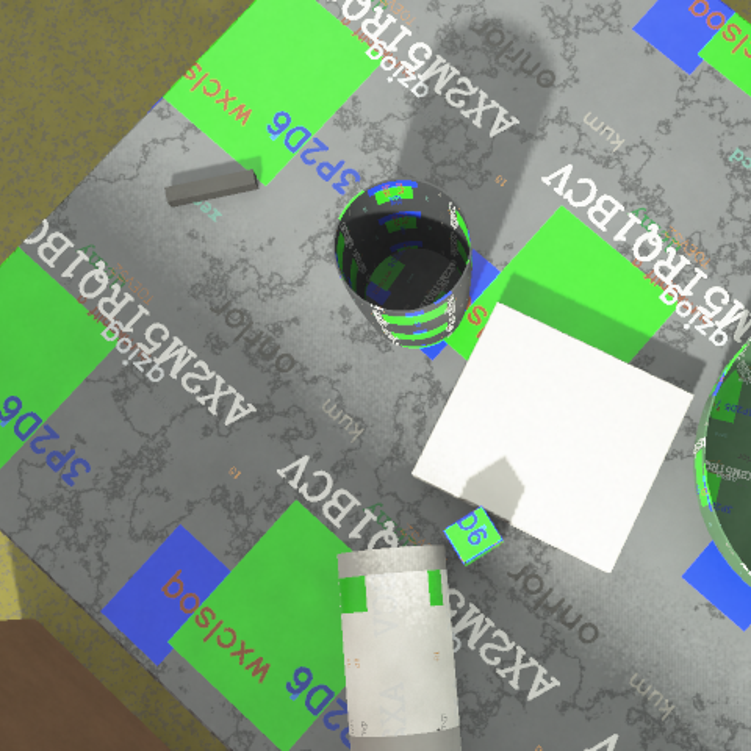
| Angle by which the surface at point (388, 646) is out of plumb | 85 deg |
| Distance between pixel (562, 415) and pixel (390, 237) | 16.2 centimetres |
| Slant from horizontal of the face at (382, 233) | 87 deg |
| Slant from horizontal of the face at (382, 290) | 0 deg |
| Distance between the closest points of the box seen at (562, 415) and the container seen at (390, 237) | 1.7 centimetres |
